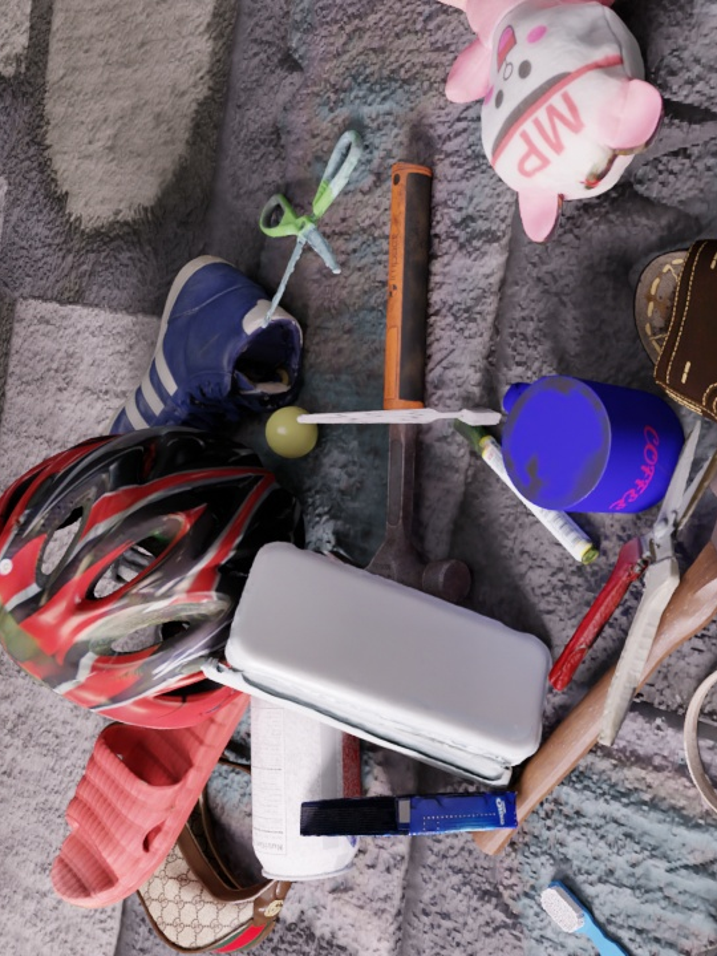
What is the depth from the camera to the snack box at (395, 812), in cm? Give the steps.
Edge pixels: (299, 820), (516, 809)
Real size across the view ≈ 14.4 cm
Size in the image = √((516 − 299)² + (820 − 809)²) = 217 px
Focal length ≈ 1220 px
Distance = focal length × real size / size in the image = 1220 × 14.4 / 217 = 81.0 cm
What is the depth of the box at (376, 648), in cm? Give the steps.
Edge pixels: (235, 608), (541, 727)
Real size across the view ≈ 21.5 cm
Size in the image = √((541 − 235)² + (727 − 608)²) = 328 px
Distance = focal length × real size / size in the image = 1220 × 21.5 / 328 = 80.0 cm
